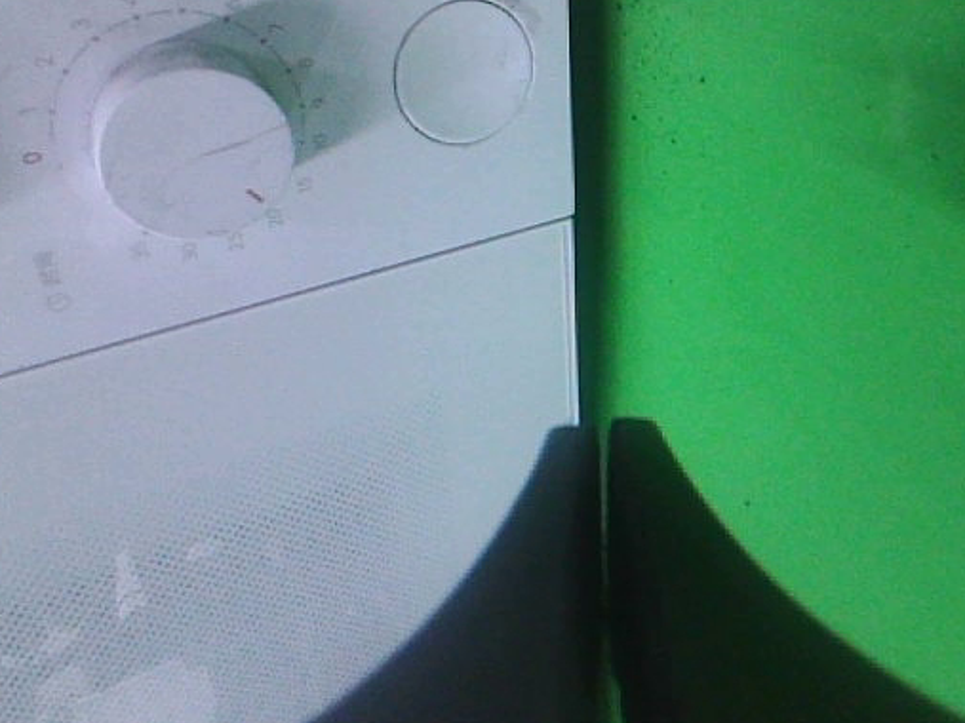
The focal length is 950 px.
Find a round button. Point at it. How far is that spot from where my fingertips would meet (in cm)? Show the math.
Where the fingertips would meet: at (583, 491), depth ≈ 12.0 cm
Round button: at (463, 69), depth ≈ 21.9 cm
Forward = object depth - fingertip depth = 21.9 - 12.0 = 9.9 cm
Right of the fingertips ≈ -2.7 cm
Down from the fingertips ≈ -7.2 cm
Distance = √(forward² + right² + down²) = √(9.9² + (-2.7)² + (-7.2)²) = 12.5 cm
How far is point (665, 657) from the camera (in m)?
0.070
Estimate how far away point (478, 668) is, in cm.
6.6
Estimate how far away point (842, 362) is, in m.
0.179
